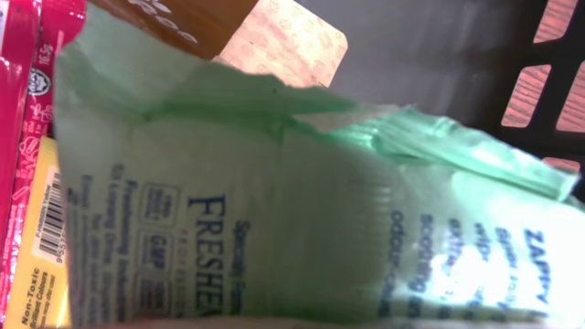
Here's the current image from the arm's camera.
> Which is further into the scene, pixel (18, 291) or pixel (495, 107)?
pixel (495, 107)
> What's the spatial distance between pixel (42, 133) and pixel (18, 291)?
about 5.1 centimeters
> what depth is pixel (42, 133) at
about 9.0 centimeters
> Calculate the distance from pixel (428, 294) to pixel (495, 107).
about 11.3 centimeters
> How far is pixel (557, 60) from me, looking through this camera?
about 11.4 centimeters
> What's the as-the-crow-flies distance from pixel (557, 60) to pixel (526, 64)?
about 1.2 centimeters
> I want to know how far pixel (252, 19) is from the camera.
about 11.7 centimeters
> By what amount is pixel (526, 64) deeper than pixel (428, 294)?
about 6.4 centimeters
